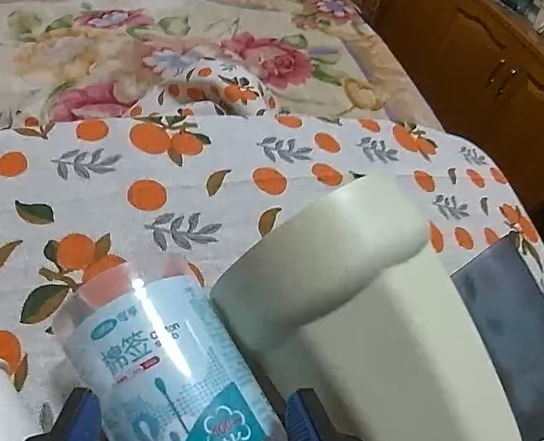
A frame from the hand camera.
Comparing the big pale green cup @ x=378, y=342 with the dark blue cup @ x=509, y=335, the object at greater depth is the dark blue cup.
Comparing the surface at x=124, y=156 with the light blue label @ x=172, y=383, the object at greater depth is the surface at x=124, y=156.
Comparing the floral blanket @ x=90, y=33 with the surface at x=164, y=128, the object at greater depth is the floral blanket @ x=90, y=33.
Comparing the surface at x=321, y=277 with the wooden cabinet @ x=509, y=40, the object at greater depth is the wooden cabinet @ x=509, y=40.
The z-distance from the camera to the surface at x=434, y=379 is 11.8 cm.
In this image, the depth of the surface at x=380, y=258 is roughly 12.6 cm.
